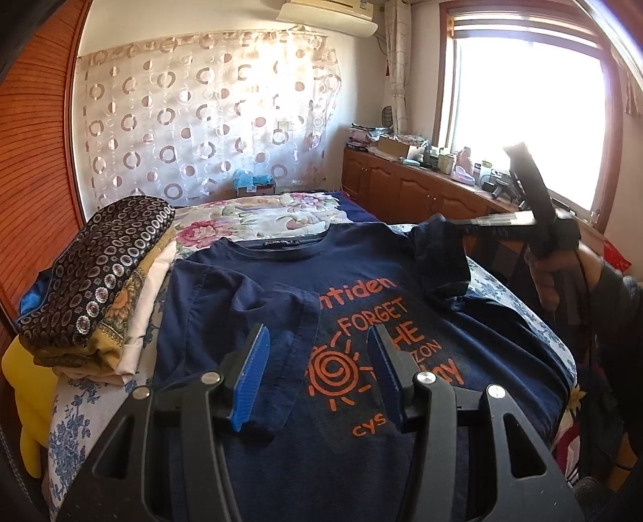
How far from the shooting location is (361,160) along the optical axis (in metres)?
2.003

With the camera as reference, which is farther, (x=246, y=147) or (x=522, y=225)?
(x=246, y=147)

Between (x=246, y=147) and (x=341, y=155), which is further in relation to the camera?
(x=341, y=155)

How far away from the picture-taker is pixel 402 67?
152.5 cm

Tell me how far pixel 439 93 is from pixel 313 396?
86.00 inches

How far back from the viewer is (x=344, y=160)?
7.267ft

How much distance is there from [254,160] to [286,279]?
1865 mm

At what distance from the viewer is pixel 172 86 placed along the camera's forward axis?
122.6cm

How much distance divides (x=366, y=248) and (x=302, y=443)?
0.306 meters

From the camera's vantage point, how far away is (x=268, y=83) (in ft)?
5.060

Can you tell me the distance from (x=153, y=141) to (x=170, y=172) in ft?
0.989

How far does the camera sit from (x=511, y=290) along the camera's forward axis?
0.749 m

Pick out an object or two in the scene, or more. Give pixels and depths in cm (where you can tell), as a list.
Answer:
- wooden panel (36,140)
- navy T-shirt (461,341): 24.7 cm
- floral cover (257,217): 118.6 cm
- wooden cabinet (422,188): 148.1 cm

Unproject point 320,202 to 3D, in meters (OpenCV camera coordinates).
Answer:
(0.009, -0.382, 1.416)

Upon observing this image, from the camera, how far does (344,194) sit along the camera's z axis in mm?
1582

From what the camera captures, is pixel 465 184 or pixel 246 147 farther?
pixel 246 147

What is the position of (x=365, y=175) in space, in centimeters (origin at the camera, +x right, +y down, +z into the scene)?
(40.0, -78.9, 199.0)

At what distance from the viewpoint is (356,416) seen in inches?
7.12
